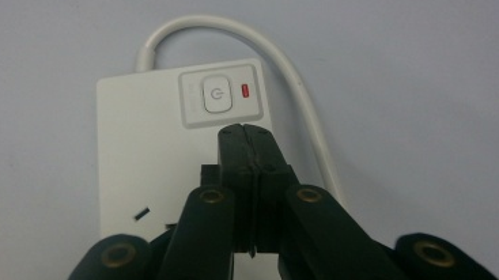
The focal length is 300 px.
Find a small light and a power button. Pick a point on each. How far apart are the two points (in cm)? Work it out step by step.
Small light: at (244, 91), depth ≈ 14.1 cm
Power button: at (216, 95), depth ≈ 14.1 cm
Offset across the image ≈ 1.3 cm
Depth offset = 14.1 - 14.1 = 0.0 cm
Straight-line distance = sqrt(offset across the image^2 + depth offset^2) = sqrt(1.3^2 + 0.0^2) = 1.3 cm
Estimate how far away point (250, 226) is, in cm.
7.9
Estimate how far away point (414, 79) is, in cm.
16.5
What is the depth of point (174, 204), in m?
0.133
